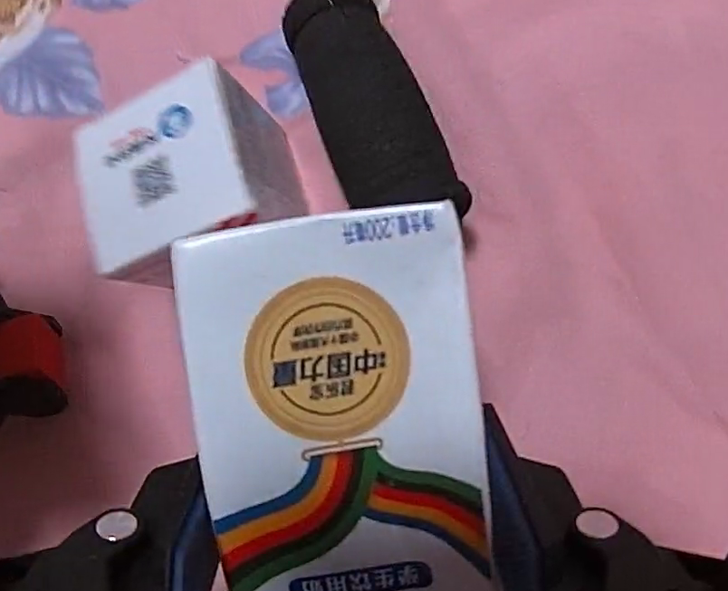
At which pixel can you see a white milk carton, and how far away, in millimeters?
(350,480), 89 millimeters

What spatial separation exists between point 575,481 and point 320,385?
100 mm

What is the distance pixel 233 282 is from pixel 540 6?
0.583 ft

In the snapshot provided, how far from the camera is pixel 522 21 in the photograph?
19.1cm

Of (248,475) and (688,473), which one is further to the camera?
(688,473)

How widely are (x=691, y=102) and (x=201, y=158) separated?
177 mm

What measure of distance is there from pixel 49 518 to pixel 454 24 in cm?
23.2

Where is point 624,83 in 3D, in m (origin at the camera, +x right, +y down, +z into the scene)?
(0.098, -0.079, 0.182)

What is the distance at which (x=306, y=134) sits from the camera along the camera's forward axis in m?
0.18

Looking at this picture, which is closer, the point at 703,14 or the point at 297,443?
the point at 297,443

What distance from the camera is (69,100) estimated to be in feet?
0.66

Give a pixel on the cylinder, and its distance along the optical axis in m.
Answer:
[375, 100], 0.153 m

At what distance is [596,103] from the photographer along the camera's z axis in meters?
0.18

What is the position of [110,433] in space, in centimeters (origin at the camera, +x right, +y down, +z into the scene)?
(-8.4, 4.6, 16.6)

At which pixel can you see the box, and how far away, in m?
[178, 164], 0.127 m

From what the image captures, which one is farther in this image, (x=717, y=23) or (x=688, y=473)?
(x=717, y=23)

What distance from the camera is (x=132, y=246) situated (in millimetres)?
127

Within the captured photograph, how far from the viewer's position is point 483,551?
9.0cm

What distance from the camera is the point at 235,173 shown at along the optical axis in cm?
12.5

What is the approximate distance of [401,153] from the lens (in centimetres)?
14.9
